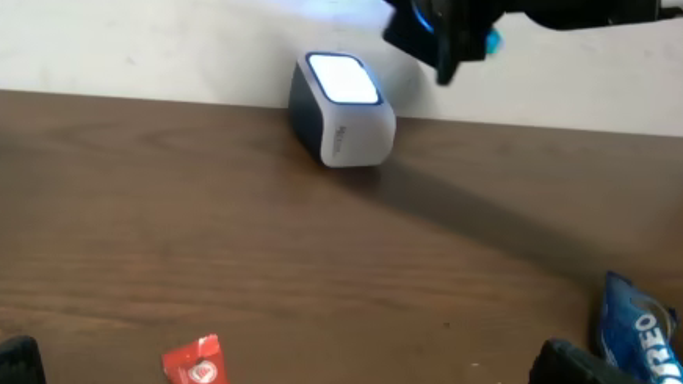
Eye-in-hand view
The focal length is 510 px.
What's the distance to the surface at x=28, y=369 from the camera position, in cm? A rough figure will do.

Approx. 9 centimetres

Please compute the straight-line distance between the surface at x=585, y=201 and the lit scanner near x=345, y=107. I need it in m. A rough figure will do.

Approx. 0.31 metres

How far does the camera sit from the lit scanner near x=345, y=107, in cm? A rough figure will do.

Approx. 52 centimetres

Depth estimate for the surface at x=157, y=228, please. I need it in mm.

Approx. 386 millimetres

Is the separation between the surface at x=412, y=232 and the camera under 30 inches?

Yes

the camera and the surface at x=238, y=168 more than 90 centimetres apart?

No

